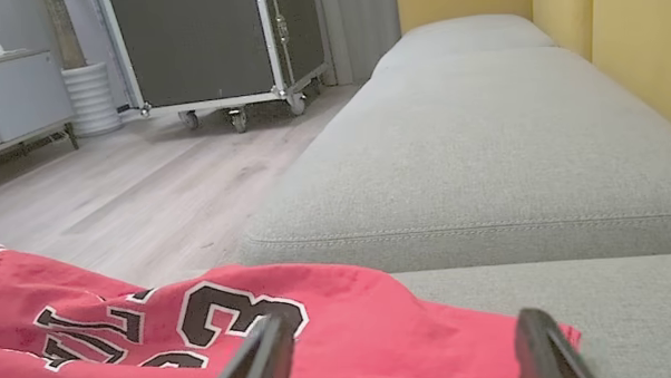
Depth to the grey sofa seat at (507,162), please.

0.60 metres.

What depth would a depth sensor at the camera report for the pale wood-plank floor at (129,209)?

1.89 metres.

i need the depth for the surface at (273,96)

2.64 metres.

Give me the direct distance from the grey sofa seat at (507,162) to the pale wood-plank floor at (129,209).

1.56 metres.

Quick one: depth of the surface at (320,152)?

0.80 metres.

